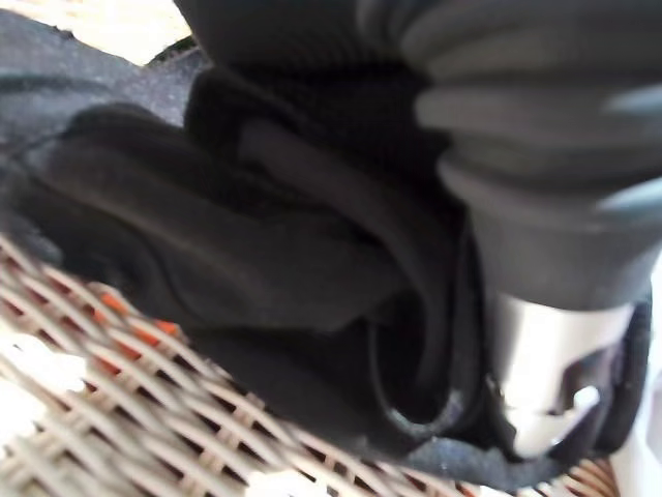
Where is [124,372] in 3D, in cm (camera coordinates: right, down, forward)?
(-5.3, 2.7, 8.1)

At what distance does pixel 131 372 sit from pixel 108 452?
0.019 m

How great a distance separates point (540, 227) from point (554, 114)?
0.052 ft

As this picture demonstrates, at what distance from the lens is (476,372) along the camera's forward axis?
0.072 m

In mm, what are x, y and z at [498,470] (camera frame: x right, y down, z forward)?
(37, 47, 74)

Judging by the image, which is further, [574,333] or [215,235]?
[215,235]

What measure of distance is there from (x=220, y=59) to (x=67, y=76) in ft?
0.192

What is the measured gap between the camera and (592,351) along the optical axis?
0.057 m

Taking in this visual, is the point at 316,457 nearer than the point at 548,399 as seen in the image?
No

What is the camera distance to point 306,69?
2.98 inches

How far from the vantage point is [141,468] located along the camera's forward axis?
0.070 m

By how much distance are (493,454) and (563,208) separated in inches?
2.28

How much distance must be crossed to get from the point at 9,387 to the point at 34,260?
0.098 feet

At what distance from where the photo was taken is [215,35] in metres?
0.071

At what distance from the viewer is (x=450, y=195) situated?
6.5 centimetres

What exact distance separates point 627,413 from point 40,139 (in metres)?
0.152

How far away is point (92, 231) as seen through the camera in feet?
0.256

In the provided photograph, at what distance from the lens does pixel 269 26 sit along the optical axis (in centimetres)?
6.8

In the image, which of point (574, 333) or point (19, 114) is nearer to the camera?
point (574, 333)

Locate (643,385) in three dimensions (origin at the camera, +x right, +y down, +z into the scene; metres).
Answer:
(0.073, 0.028, 0.076)

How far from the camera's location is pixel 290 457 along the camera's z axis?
83 mm
